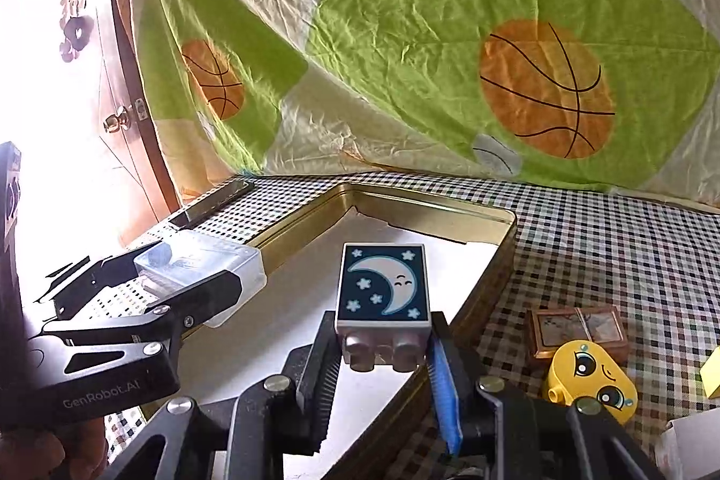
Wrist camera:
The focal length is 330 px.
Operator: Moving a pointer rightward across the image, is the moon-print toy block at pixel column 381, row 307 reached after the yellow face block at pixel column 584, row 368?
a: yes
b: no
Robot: b: no
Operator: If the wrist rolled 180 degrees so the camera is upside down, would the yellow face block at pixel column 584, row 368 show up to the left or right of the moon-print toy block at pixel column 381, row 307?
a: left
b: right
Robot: a: left
